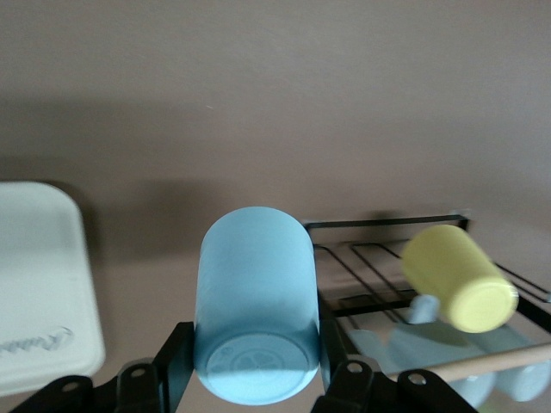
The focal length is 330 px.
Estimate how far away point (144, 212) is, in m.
0.326
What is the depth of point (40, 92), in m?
0.268
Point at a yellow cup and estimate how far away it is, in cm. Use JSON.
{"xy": [444, 266], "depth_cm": 29.1}
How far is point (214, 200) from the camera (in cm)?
34.2
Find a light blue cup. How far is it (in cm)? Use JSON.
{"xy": [256, 320], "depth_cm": 13.1}
